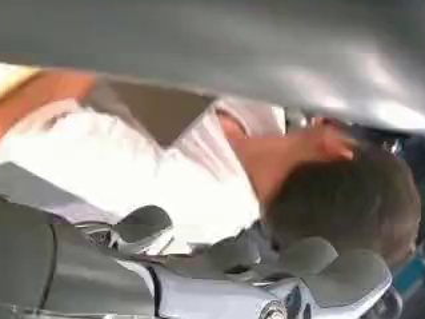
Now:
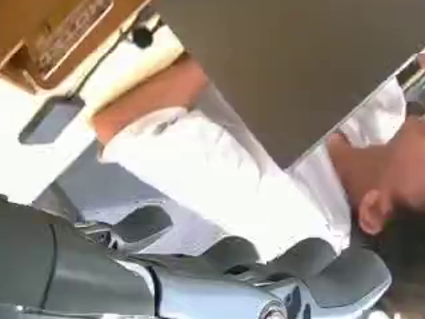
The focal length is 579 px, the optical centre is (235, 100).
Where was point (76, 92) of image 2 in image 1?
out of view
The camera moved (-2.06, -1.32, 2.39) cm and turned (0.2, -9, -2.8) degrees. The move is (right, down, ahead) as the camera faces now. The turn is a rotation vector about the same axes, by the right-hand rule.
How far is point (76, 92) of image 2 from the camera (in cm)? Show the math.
In image 1: out of view, so can't triangulate
Depth by eye ≈ 65.9 cm
